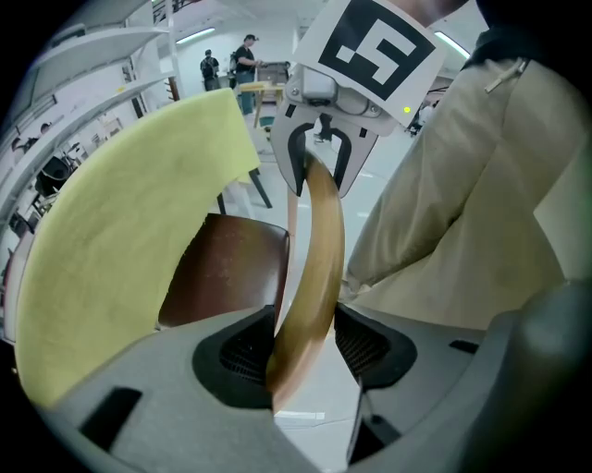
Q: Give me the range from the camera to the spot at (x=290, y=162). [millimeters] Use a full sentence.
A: The distance between the lens and the spot at (x=290, y=162) is 142 millimeters.
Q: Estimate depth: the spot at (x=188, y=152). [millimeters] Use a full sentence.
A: The range from the camera to the spot at (x=188, y=152) is 204 millimeters.
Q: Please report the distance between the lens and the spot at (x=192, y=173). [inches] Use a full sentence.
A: The z-distance from the camera to the spot at (x=192, y=173) is 9 inches.
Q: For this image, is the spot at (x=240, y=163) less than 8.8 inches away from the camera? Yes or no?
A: no
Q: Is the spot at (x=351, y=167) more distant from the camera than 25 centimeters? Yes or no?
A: no
